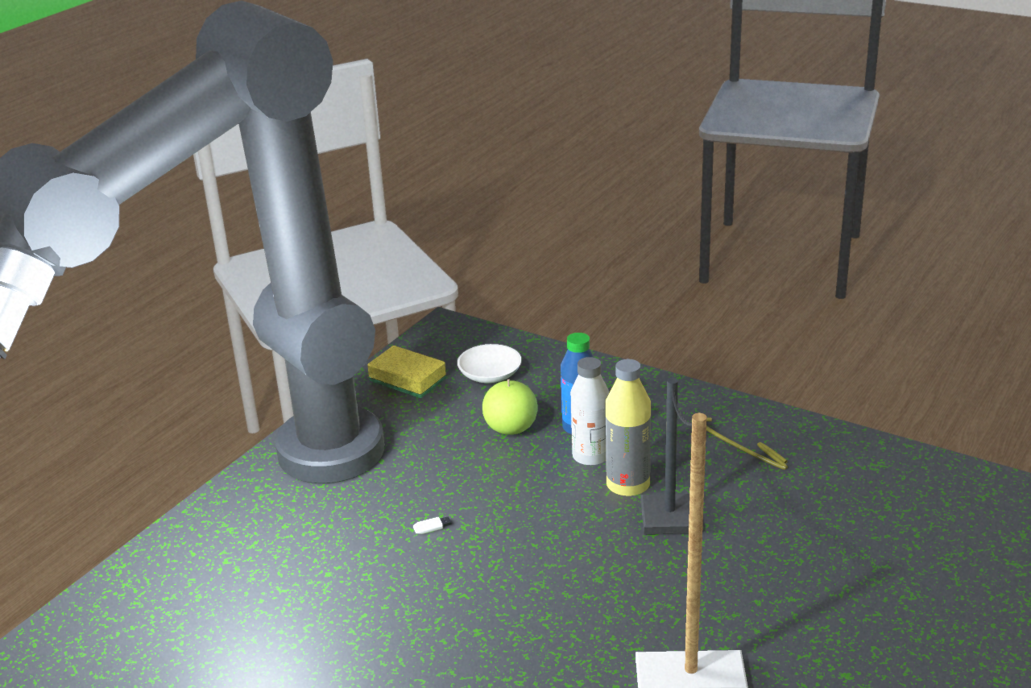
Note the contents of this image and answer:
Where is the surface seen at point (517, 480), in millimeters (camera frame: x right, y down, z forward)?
(3, 177, 1716)

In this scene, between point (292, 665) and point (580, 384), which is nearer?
point (292, 665)

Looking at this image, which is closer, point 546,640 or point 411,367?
point 546,640

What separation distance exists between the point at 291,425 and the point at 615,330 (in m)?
1.846

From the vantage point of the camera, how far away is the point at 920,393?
321.4 centimetres

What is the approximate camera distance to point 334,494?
1.708 m

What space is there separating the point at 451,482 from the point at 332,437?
0.546 ft

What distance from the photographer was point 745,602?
1501 mm

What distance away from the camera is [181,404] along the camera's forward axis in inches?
130.71

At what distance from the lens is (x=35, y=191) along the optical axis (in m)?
1.424

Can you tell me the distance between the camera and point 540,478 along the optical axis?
1718 mm

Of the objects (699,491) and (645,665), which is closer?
(699,491)

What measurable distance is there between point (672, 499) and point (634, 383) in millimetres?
150

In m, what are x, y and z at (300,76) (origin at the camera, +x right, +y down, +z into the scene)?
(-0.239, -0.296, 1.464)

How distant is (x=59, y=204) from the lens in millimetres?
1444

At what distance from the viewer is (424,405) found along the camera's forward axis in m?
1.877

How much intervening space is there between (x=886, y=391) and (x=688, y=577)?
2039 millimetres

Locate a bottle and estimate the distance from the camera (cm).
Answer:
[589, 413], 169.6 cm
